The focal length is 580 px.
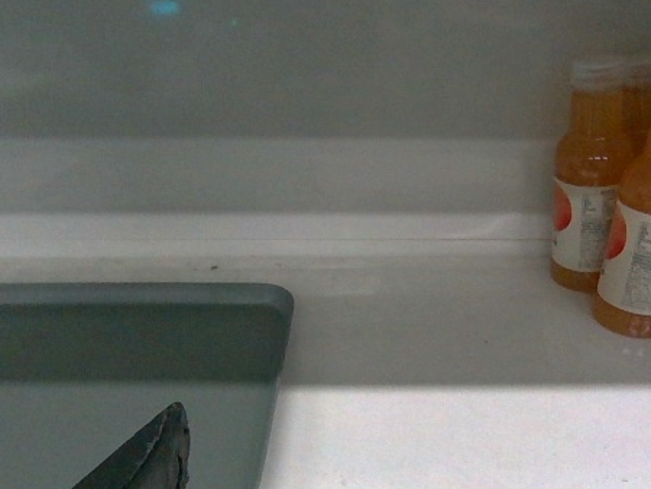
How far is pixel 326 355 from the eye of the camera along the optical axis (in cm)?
44.0

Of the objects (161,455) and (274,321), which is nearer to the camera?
(161,455)

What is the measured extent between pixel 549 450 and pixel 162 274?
384mm

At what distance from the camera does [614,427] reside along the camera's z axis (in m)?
0.355

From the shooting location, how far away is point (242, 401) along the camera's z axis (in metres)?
0.385

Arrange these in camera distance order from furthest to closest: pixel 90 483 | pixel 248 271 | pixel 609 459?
1. pixel 248 271
2. pixel 609 459
3. pixel 90 483

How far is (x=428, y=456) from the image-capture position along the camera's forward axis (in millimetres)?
340

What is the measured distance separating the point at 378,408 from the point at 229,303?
178 mm

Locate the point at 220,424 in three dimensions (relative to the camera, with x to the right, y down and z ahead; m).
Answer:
(-0.066, 0.114, 0.364)

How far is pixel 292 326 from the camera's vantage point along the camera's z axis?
47.7 cm

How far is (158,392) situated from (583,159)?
0.370 meters

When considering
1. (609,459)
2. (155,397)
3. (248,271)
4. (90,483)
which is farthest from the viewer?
(248,271)

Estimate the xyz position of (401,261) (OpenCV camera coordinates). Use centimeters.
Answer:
(7.6, 1.6, 57.4)

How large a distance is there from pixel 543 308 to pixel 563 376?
0.312 feet

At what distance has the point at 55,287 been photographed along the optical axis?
52.2cm

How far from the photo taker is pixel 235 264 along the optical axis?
0.577 meters

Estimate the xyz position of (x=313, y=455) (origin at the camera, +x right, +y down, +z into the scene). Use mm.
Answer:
(-8, 128, 345)

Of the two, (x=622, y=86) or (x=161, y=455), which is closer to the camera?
(x=161, y=455)

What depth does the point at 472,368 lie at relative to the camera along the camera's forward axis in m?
0.421

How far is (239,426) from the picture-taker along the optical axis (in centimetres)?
36.2

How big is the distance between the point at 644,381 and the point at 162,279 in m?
0.423

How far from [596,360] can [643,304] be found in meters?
0.058

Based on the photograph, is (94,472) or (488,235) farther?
(488,235)
